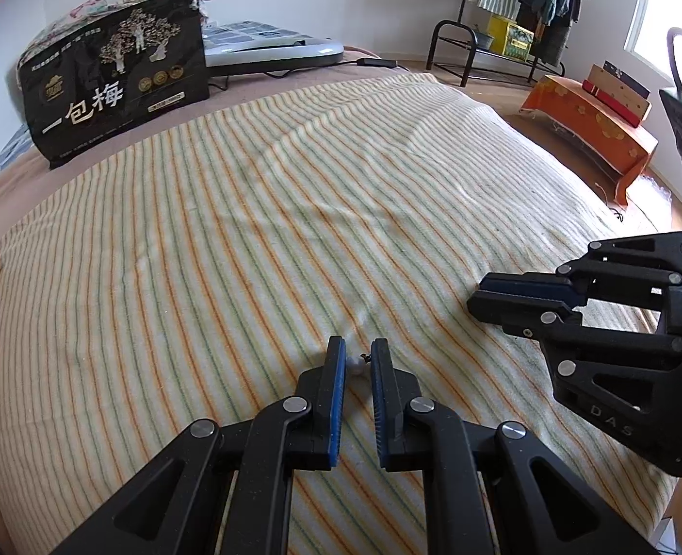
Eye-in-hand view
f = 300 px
Measure the straight-line distance from the clothes rack at (471, 55) to the striped blanket at (267, 217). (in cm) Roughly is fine. Tell me briefly.

roughly 178cm

Distance to pixel (498, 257) exceeds distance to the pearl earring at (356, 365) by how much? (in cm) Roughly is fine. Answer in a sentence.

I'd say 4cm.

Which one is closer up, the clothes rack at (471, 55) or pixel (419, 60)? Answer in a sentence.

The clothes rack at (471, 55) is nearer.

How far back from the lens is the striped blanket at (267, 217)? (in cm) Roughly is fine. Answer in a sentence.

The striped blanket at (267, 217) sits about 17cm away.

Let me know the depth of pixel (162, 108). (in cm) Roughly is fine. Answer in a sentence.

The camera is 26cm from pixel (162, 108).

